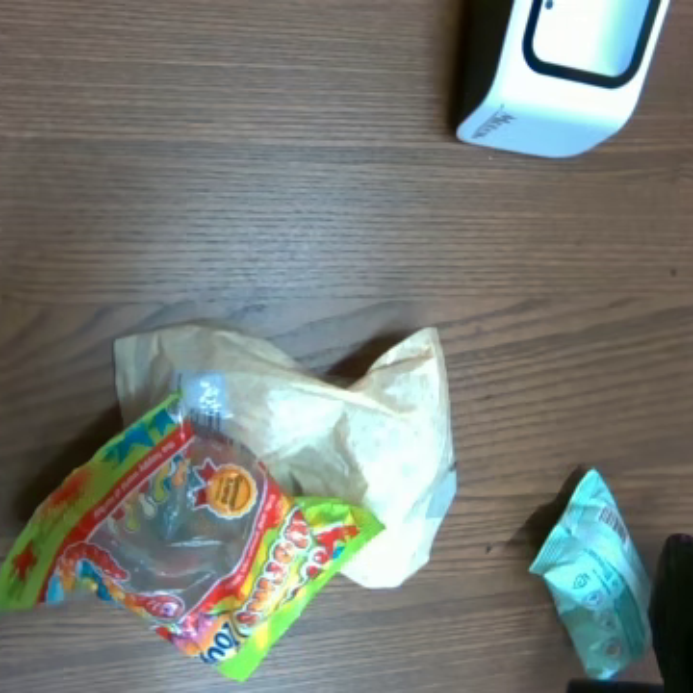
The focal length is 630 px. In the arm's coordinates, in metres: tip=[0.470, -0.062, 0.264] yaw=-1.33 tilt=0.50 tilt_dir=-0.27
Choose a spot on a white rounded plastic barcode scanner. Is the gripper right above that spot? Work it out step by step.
White rounded plastic barcode scanner: at (555, 70)
Where the gripper would land: (194, 402)
Error right in the image: about 0.185 m
Error up in the image: about 0.177 m
Image right, in the arm's axes = (cos(yaw), sin(yaw)) = (cos(-1.33), sin(-1.33)) = (0.238, -0.971)
Image up, in the arm's axes = (-sin(yaw), cos(yaw)) = (0.971, 0.238)
Move = error right * image right + error up * image up = 0.185 * (0.238, -0.971) + 0.177 * (0.971, 0.238) = (0.216, -0.138) m
New position = tip + move = (0.470, -0.062) + (0.216, -0.138) = (0.686, -0.200) m
Length of the move = sqrt(0.216^2 + (-0.138)^2) = 0.256 m
Lined up (within 0.02 m)? 0.256 >= 0.02, so no
